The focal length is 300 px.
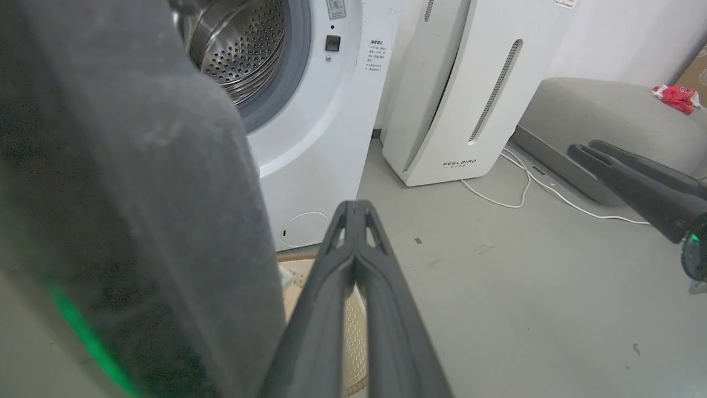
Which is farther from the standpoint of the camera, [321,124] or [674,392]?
[674,392]

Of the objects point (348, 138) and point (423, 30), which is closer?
point (348, 138)

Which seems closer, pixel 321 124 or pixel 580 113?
pixel 321 124

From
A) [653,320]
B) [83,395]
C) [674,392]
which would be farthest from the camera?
[653,320]

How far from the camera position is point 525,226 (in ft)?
3.235

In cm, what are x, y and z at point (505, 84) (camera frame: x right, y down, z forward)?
(43.2, -32.7, 82.2)

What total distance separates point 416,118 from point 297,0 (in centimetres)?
57.6

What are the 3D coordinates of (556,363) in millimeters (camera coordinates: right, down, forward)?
(453, 367, 642)

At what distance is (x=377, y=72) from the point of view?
48.5cm

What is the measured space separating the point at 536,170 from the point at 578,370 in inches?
35.07

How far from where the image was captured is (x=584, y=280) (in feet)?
2.773

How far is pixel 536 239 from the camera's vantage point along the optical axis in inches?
37.31

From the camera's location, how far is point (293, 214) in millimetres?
636

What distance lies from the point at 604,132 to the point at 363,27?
45.78 inches

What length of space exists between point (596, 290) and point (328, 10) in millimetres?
994

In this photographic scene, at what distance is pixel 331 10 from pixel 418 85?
0.505 meters

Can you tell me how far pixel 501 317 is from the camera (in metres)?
0.706

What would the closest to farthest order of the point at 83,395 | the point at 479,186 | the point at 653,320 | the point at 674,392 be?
the point at 83,395 < the point at 674,392 < the point at 653,320 < the point at 479,186

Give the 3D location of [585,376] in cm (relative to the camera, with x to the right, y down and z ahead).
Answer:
(51.3, 39.4, 62.7)

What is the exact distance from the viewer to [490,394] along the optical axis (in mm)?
569

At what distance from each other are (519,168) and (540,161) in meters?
0.162

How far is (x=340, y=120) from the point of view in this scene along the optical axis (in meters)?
0.522

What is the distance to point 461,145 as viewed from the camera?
0.953 metres
